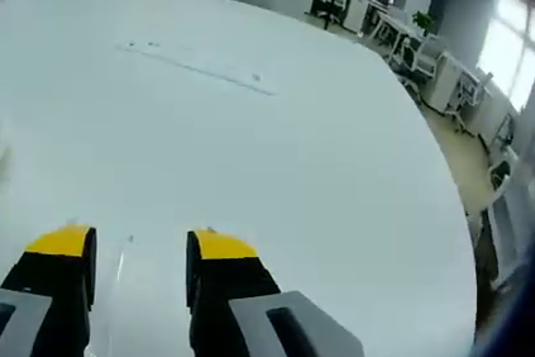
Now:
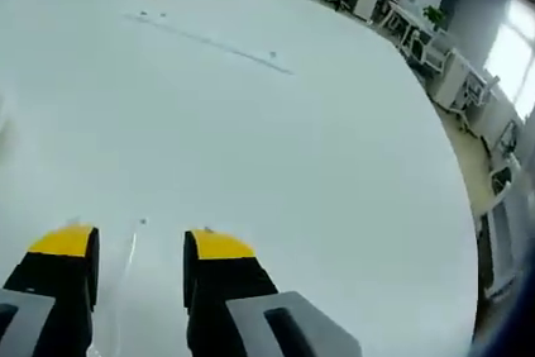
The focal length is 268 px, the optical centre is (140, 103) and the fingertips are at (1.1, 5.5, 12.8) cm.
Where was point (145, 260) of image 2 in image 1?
[134, 276]
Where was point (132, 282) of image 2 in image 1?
[121, 296]
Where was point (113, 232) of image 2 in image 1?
[107, 239]
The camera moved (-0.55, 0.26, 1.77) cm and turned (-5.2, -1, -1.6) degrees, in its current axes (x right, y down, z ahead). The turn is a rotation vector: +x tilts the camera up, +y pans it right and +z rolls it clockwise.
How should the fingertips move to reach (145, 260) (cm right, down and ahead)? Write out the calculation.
Same point in image 1: (134, 276)
Lens distortion: too large to triangulate
Depth ≈ 15.9 cm
Right of the camera ≈ 0.4 cm
Down from the camera ≈ 10.6 cm
Offset = (right, down, depth) - fingertips = (0.4, 10.6, 15.9) - (1.1, 5.5, 12.8) = (-0.7, 5.1, 3.1) cm
Is that point where the fingertips would close? no
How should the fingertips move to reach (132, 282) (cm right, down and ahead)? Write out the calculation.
Same point in image 1: (121, 296)
Lens distortion: too large to triangulate
Depth ≈ 14.6 cm
Right of the camera ≈ -0.5 cm
Down from the camera ≈ 11.6 cm
Offset = (right, down, depth) - fingertips = (-0.5, 11.6, 14.6) - (1.1, 5.5, 12.8) = (-1.6, 6.1, 1.8) cm
Is that point where the fingertips would close? no
